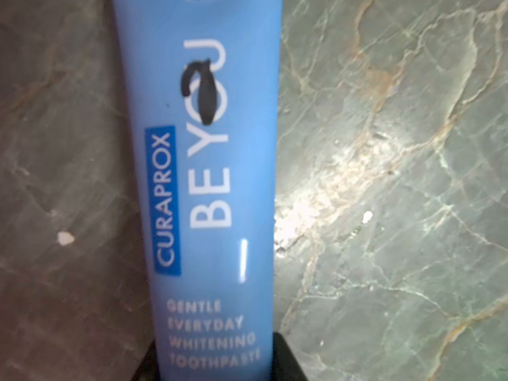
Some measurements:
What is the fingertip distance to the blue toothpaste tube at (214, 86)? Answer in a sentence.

Measured from the fingertips, the blue toothpaste tube at (214, 86) is 73 millimeters away.

